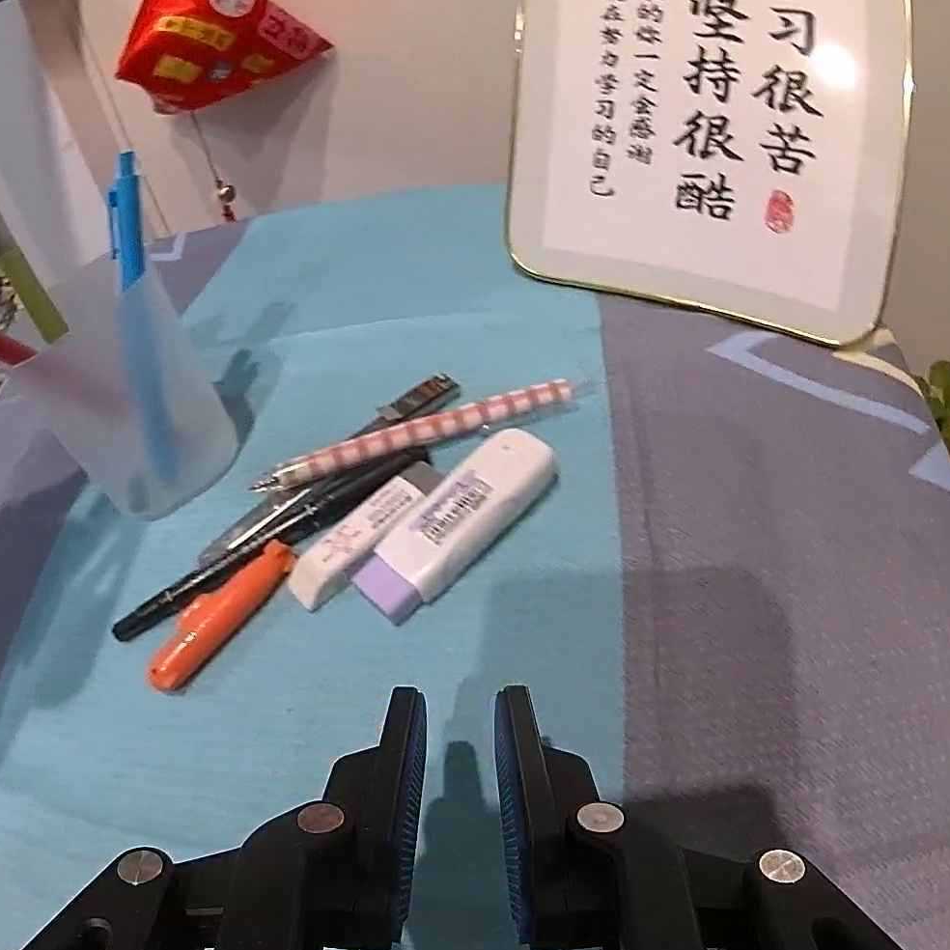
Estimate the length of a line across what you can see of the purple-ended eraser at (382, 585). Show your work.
Real span ≈ 2.2 cm
Endpoints: (362, 566), (412, 612)
Apparent span = √((412 − 362)² + (612 − 566)²) = 68 px
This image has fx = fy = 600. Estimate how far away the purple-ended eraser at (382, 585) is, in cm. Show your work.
Depth = focal length × real span / apparent span = 600 × 2.2 / 68 = 19.4 cm
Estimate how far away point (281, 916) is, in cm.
5.8
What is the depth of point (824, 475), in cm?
19.6
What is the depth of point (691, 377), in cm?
23.3
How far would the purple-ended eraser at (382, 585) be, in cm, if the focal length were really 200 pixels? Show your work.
Depth = focal length × real span / apparent span = 200 × 2.2 / 68 = 6.5 cm
